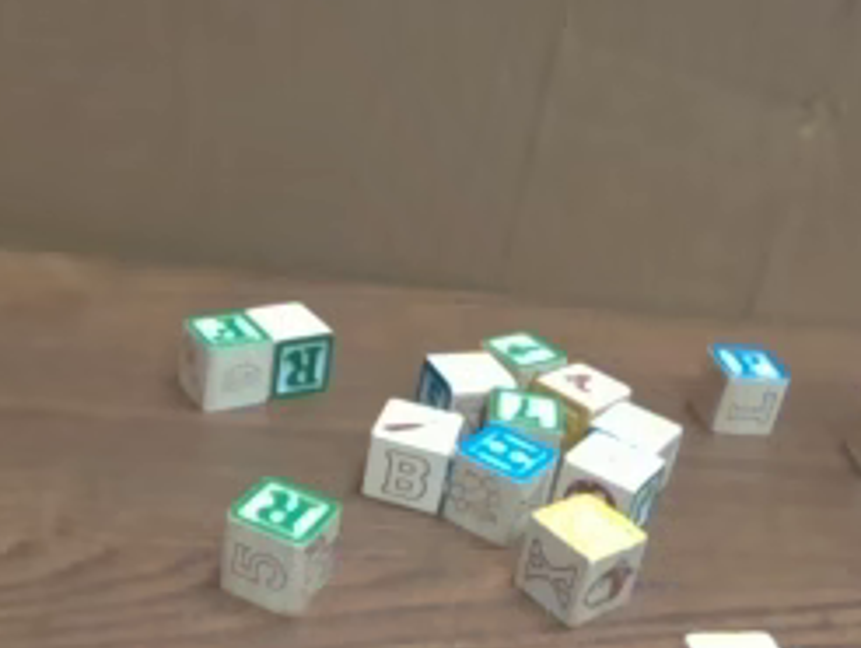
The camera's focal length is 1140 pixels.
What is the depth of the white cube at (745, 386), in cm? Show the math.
Actual size ≈ 3.9 cm
Edges: (737, 432), (753, 349)
Size in pixels = √((753 - 737)² + (432 - 349)²) = 85 px
Distance = focal length · actual size / size in pixels = 1140 · 3.9 / 85 = 52.3 cm
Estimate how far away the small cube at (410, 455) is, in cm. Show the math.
Actual size ≈ 3.7 cm
Edges: (397, 501), (424, 407)
Size in pixels = √((424 - 397)² + (501 - 407)²) = 98 px
Distance = focal length · actual size / size in pixels = 1140 · 3.7 / 98 = 43.0 cm
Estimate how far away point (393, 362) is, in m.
0.549
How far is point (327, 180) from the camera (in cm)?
60.8
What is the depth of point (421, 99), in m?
0.588
